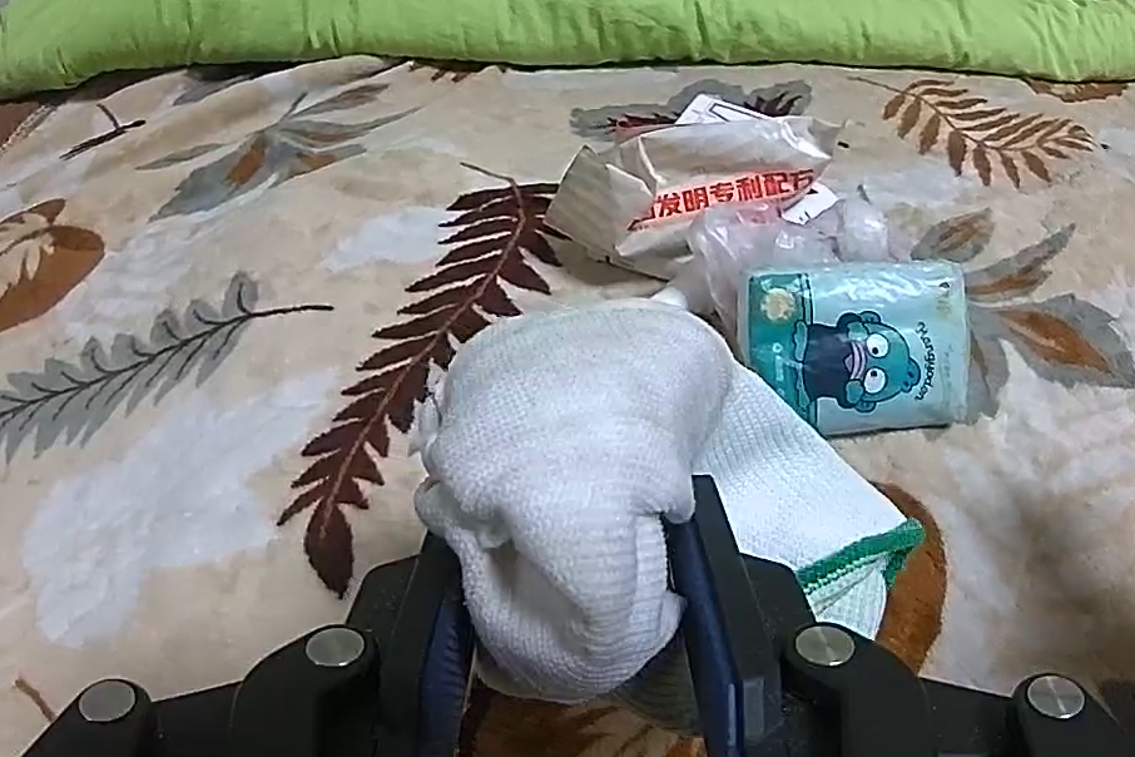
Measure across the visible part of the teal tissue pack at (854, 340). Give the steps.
Actual span ≈ 5.4 cm
Opposite edges: (849, 265), (862, 431)
Span in the image = √((862 - 849)² + (431 - 265)²) = 167 px
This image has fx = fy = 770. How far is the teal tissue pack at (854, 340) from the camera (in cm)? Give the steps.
Depth = focal length × actual span / span in the image = 770 × 5.4 / 167 = 24.9 cm
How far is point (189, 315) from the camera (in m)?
0.301
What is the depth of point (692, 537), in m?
0.093
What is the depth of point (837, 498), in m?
0.131
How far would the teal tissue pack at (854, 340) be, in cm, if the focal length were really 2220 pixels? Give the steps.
Depth = focal length × actual span / span in the image = 2220 × 5.4 / 167 = 71.8 cm
